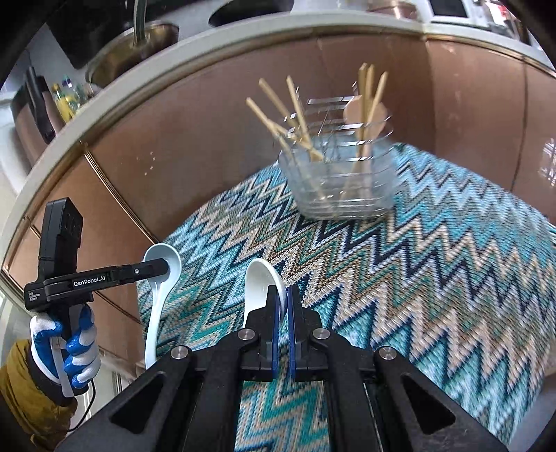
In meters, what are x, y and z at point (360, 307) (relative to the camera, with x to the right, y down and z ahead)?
(0.077, 0.070, 0.194)

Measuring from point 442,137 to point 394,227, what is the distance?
0.885 meters

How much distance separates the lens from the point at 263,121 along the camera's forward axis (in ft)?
0.792

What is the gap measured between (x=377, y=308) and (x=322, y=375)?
0.145 meters

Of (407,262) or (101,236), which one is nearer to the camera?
(407,262)

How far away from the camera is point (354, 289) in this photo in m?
0.210

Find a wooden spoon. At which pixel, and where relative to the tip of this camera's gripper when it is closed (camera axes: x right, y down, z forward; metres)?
(353, 112), offset (0.080, -0.180, 0.078)

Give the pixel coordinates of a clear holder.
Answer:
(342,184)

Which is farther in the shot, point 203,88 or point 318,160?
point 203,88

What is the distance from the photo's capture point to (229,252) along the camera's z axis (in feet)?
1.025

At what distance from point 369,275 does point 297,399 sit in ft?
0.479

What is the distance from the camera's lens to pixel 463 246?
188 mm

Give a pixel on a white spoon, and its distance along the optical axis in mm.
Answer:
[262,278], 170 mm

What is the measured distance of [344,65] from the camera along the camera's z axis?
1.352 feet

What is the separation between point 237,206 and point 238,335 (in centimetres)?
33.7

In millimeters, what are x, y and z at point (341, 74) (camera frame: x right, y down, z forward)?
(153, -421, 426)

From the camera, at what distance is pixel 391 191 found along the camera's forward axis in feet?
0.796

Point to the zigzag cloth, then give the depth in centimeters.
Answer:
(417, 278), 19.0 centimeters

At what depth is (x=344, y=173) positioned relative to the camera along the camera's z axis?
0.226m

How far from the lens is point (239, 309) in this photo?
238 millimetres

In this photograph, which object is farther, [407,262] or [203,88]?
[203,88]
